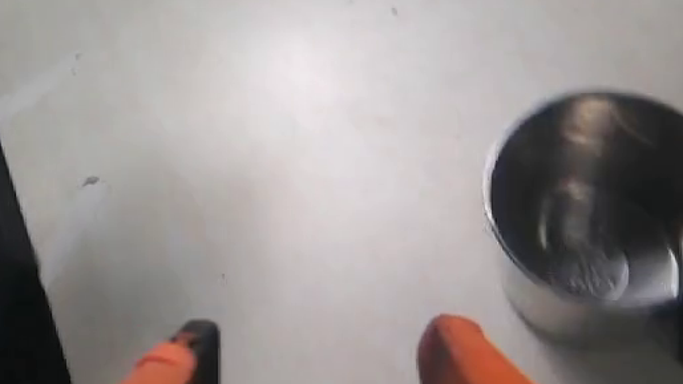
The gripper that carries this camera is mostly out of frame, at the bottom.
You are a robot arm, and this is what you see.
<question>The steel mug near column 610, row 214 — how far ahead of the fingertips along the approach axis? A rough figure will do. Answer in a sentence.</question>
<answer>Along the tool axis, the steel mug near column 610, row 214 sits beyond the tool tip by 18 cm.</answer>
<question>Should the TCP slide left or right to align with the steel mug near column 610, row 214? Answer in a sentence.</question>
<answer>From the hand's current position, the steel mug near column 610, row 214 is to the right.</answer>
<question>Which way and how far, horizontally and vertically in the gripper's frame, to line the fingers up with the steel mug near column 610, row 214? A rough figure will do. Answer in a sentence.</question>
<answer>In the end effector's frame, pointing the fingers straight at the steel mug near column 610, row 214 calls for a shift of 13 cm to the right and 4 cm down.</answer>
